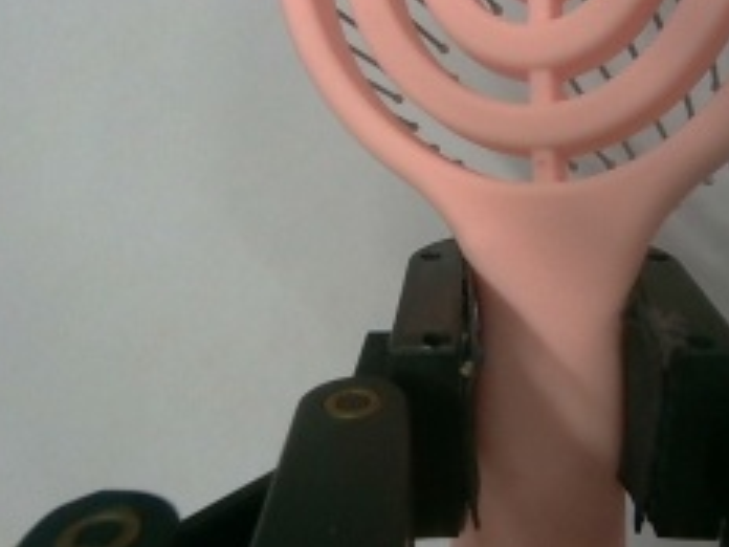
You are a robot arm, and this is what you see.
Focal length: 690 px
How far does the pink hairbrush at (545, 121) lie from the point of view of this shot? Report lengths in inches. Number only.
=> 2.7
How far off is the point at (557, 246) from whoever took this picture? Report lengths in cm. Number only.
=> 6.9
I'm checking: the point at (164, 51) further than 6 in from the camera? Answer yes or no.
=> yes
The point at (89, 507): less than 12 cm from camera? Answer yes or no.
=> yes
